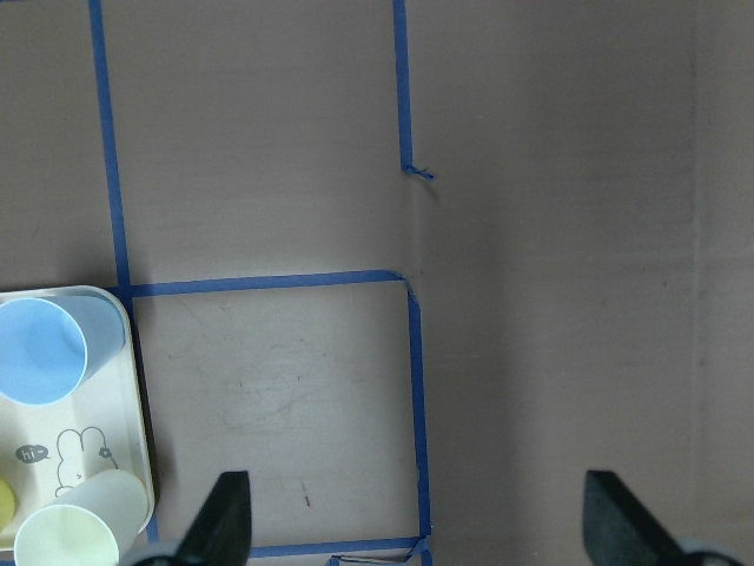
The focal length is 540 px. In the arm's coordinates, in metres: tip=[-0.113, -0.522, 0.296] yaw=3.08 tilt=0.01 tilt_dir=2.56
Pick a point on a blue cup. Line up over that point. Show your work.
Blue cup: at (59, 341)
Going straight down, the gripper lands at: (393, 315)
Gap right in the image ≈ -0.277 m
Gap up in the image ≈ -0.017 m
Image right, in the arm's axes = (cos(yaw), sin(yaw)) = (cos(3.08), sin(3.08)) = (-0.998, 0.062)
Image up, in the arm's axes = (-sin(yaw), cos(yaw)) = (-0.062, -0.998)
Move = gap right * image right + gap up * image up = -0.277 * (-0.998, 0.062) + (-0.017) * (-0.062, -0.998) = (0.278, 0.000) m
Goal = tip + move = (-0.113, -0.522) + (0.278, 0.000) = (0.165, -0.522) m
Distance to move = sqrt(0.278^2 + 0.000^2) = 0.278 m
Already lined up (within 0.02 m)? 0.278 >= 0.02, so no
